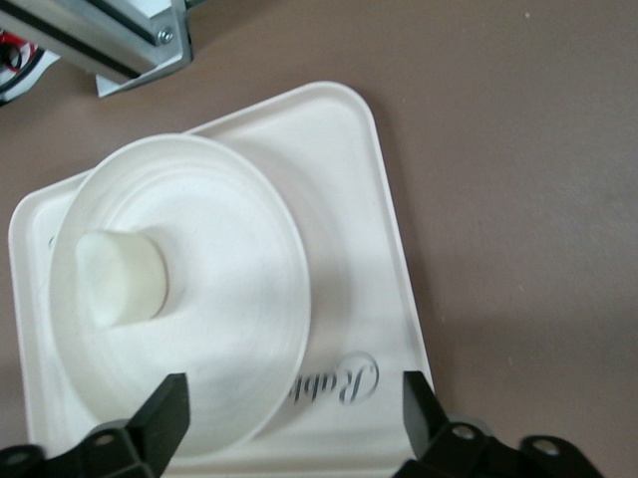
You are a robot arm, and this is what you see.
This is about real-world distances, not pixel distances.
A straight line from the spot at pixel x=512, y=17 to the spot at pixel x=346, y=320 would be 18.7 centimeters long.
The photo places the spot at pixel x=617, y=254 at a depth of 18.2 centimeters.
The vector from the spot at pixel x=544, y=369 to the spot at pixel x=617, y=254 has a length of 6.6 centimeters.
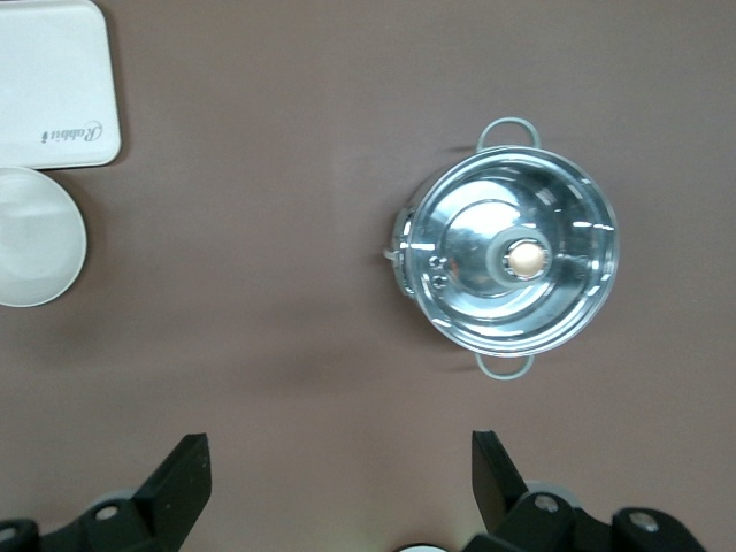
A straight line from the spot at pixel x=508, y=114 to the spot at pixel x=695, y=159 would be 26.9 centimeters long.
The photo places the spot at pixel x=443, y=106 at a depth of 61.3 centimeters.
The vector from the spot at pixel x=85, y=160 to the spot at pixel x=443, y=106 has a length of 51.1 centimeters.
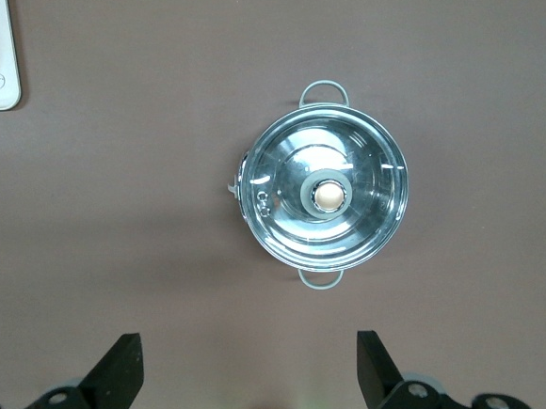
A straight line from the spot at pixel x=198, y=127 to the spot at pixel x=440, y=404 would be 59.9 centimeters long.
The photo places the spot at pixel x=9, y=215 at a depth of 66.5 centimeters.
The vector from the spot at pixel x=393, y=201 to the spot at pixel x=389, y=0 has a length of 34.3 centimeters.
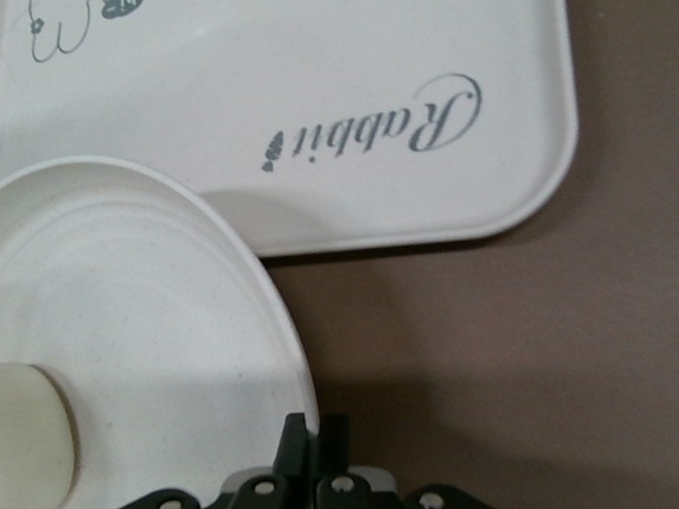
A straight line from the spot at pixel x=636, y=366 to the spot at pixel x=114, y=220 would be 17.0 centimeters long.
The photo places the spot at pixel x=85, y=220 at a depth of 18.5 centimeters.
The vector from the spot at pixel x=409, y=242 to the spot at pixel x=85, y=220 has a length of 11.1 centimeters.
